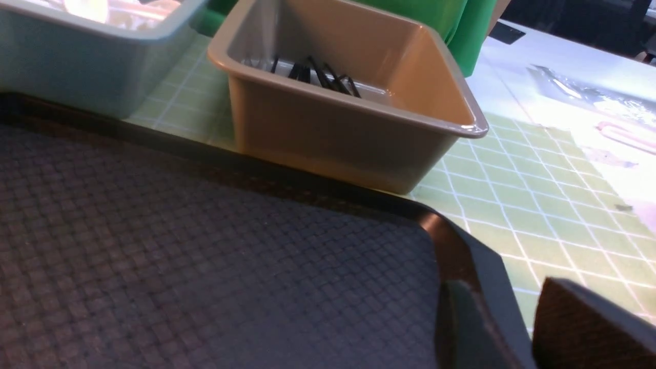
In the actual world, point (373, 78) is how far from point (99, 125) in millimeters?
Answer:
Roughly 308 millimeters.
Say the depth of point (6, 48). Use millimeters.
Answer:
Roughly 317 millimeters.
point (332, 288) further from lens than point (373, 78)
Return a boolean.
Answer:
False
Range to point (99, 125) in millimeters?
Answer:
Roughly 334 millimeters.
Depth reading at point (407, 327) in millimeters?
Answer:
Roughly 262 millimeters.
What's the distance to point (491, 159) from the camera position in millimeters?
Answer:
Roughly 479 millimeters.
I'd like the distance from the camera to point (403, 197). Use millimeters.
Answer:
Roughly 382 millimeters.
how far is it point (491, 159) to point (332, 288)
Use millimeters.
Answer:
Roughly 277 millimeters.
